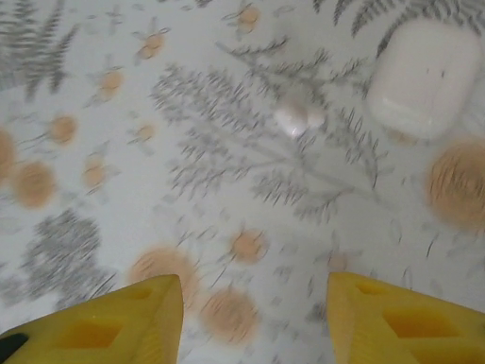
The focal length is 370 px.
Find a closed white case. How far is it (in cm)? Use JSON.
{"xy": [425, 78], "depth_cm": 17.6}
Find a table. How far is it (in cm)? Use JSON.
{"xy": [58, 235], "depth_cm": 22.4}
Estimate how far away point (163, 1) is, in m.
0.234
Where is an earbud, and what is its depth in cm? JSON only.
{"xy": [299, 116], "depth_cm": 20.6}
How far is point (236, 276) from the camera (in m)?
0.200
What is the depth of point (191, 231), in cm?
20.8
